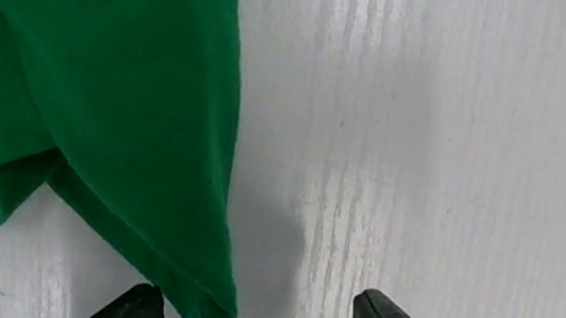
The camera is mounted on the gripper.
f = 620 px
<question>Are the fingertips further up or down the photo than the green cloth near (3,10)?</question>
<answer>In the photo, the fingertips appear further down.</answer>
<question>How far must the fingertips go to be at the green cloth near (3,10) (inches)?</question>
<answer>3.2 in in a straight line.</answer>
